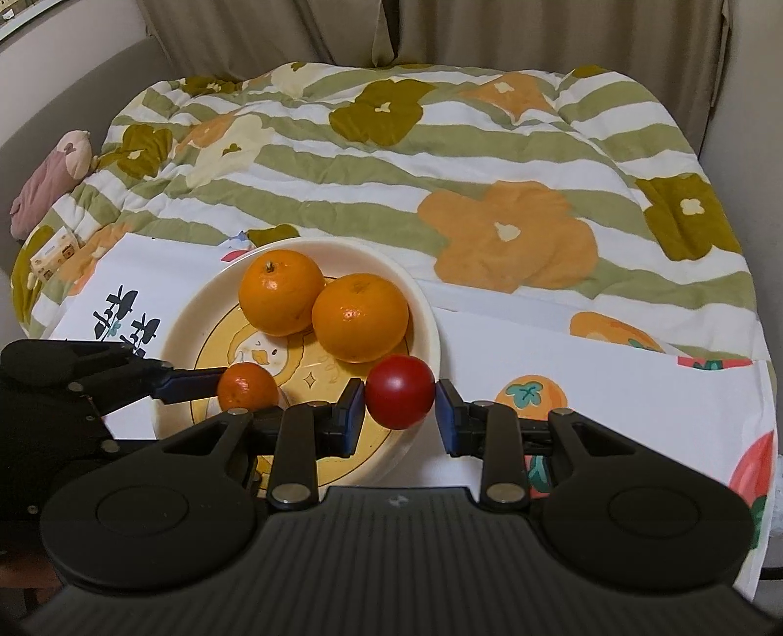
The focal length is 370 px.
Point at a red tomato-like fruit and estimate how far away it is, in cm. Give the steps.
Pixel: (401, 385)
Edge pixels: (400, 354), (400, 429)
Size in the image = 429 - 354 = 75 px
Actual size ~ 2.9 cm
Distance from the camera = focal length * actual size / size in the image = 370 * 2.9 / 75 = 14.3 cm
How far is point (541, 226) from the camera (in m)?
0.51
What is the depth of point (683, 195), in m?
0.50
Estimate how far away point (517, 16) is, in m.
0.79
